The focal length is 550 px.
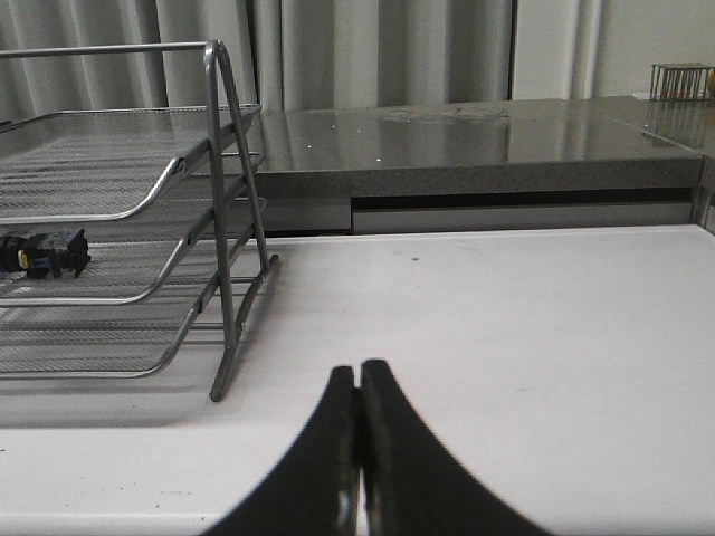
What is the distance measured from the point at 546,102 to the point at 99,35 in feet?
3.154

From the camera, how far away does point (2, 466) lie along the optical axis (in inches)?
15.00

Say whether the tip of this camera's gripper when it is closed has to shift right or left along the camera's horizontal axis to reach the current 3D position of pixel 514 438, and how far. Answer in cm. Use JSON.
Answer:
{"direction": "right", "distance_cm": 10.6}

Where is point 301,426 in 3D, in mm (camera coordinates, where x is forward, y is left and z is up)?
(408, 45, -126)

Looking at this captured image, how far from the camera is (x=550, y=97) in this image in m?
1.205

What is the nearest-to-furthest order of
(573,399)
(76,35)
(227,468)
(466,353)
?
1. (227,468)
2. (573,399)
3. (466,353)
4. (76,35)

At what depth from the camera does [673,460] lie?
0.359m

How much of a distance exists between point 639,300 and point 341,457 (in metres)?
0.565

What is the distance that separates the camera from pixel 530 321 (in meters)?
0.535

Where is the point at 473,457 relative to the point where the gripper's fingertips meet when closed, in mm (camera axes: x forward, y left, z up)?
(252, -74, -103)

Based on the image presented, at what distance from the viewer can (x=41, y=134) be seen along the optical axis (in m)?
0.629

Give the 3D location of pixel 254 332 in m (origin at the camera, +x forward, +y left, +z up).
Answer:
(0.539, 0.106, -0.075)

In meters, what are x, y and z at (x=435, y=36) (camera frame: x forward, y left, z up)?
(1.167, -0.156, 0.467)

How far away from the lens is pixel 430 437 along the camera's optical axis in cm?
8.2

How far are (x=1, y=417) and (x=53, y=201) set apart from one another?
0.567 feet

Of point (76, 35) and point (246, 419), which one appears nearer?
point (246, 419)

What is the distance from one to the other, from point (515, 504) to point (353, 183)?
1.590ft

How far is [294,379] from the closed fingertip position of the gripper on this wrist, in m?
0.358

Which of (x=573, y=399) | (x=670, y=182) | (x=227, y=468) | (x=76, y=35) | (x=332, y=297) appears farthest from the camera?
(x=76, y=35)

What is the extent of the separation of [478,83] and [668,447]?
0.992 metres

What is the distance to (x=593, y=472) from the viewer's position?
35.3 cm

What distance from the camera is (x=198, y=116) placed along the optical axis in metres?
0.682

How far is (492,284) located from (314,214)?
0.906 ft

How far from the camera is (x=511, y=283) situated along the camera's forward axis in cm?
61.5

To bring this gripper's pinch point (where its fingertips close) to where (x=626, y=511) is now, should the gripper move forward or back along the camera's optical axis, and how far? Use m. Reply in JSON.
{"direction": "forward", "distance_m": 0.207}

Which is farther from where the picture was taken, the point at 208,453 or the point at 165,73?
the point at 165,73

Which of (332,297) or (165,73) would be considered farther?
(165,73)
